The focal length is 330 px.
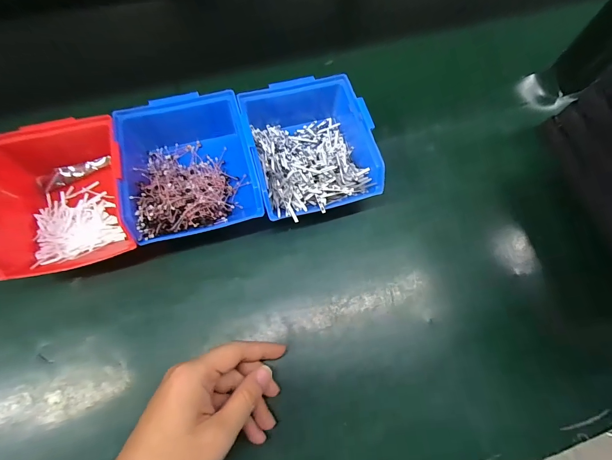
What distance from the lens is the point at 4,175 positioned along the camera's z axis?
321mm

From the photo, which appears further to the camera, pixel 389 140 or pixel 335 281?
pixel 389 140

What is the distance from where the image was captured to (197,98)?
33.9cm

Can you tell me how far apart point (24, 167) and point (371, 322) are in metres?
0.39

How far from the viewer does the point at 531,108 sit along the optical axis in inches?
16.97

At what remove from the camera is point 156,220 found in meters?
0.31

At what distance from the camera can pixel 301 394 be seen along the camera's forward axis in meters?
0.31

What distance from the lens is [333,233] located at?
0.36 metres

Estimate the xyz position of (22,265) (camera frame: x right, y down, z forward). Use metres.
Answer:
(-0.274, 0.034, 0.316)

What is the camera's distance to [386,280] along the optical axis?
0.35 m

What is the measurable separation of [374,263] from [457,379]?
13.6 cm

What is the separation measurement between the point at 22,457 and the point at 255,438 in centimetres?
22.9

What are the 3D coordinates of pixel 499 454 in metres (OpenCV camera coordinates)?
(0.174, 0.201, 0.294)

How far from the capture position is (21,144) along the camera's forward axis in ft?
1.08

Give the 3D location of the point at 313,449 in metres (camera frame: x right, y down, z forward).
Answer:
(0.006, 0.197, 0.294)

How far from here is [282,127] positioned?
39.8 centimetres

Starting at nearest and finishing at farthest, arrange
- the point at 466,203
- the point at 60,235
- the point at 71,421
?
the point at 71,421
the point at 60,235
the point at 466,203

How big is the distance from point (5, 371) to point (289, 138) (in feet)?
1.18

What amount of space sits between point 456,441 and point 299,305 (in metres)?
0.19

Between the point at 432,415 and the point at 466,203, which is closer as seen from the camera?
the point at 432,415

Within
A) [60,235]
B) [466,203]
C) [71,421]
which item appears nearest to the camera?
[71,421]

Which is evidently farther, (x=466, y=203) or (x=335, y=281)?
(x=466, y=203)

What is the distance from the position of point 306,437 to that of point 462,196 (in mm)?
307
